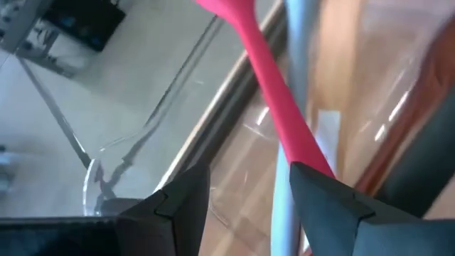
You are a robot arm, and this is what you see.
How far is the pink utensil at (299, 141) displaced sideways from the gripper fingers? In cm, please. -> Right by 2.6 cm.
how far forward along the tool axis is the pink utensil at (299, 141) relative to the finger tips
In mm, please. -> 14 mm.
